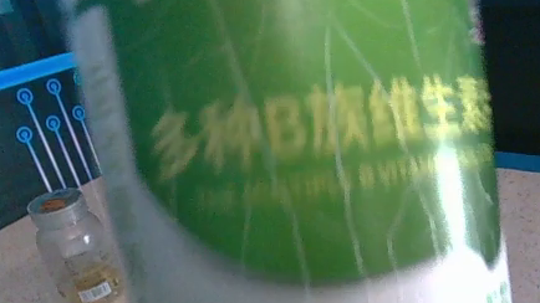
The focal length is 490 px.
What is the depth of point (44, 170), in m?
0.571
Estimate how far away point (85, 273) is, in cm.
38.5
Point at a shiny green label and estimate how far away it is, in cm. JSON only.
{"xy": [302, 72], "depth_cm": 4.2}
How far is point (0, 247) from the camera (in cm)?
50.1
